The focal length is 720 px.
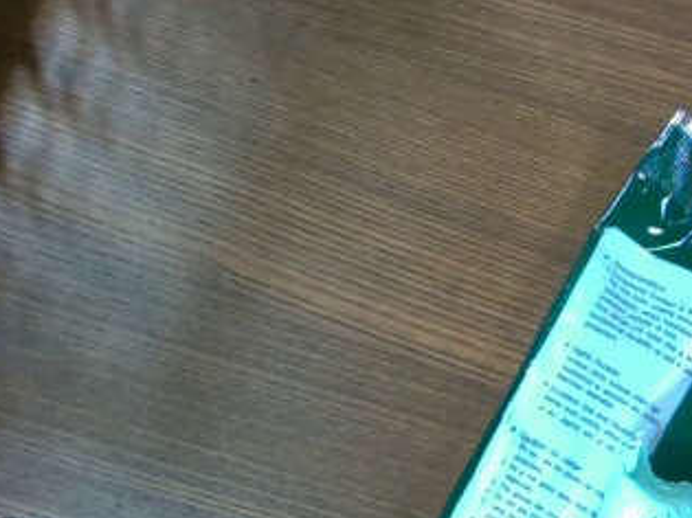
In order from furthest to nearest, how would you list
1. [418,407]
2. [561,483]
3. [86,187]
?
[86,187] > [418,407] > [561,483]

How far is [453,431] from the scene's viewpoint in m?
0.244

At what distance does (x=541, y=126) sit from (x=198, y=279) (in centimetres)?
13.6

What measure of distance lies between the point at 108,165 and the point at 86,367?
73 millimetres

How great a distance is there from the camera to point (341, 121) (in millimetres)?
267

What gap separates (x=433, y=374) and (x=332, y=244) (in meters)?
0.059

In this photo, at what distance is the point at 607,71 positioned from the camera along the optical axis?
0.262m

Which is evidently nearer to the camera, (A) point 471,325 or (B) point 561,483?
(B) point 561,483

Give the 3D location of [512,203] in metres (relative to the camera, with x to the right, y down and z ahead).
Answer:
(0.061, -0.020, 0.256)

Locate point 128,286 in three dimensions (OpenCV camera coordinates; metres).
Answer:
(-0.076, 0.010, 0.262)

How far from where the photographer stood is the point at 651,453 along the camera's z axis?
0.735ft

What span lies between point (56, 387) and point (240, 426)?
0.218ft

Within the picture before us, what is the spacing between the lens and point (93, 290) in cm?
26.3

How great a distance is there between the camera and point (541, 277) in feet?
0.823

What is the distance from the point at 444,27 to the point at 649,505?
182mm

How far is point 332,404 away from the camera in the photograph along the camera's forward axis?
9.82 inches

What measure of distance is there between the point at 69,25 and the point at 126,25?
0.021 meters

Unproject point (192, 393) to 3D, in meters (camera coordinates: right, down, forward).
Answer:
(-0.053, 0.048, 0.254)

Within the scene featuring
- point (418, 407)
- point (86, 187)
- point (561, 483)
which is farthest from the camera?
point (86, 187)

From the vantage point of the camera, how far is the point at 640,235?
0.239 metres

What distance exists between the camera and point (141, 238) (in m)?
0.265

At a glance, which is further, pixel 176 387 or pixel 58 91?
pixel 58 91

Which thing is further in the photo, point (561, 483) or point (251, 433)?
point (251, 433)
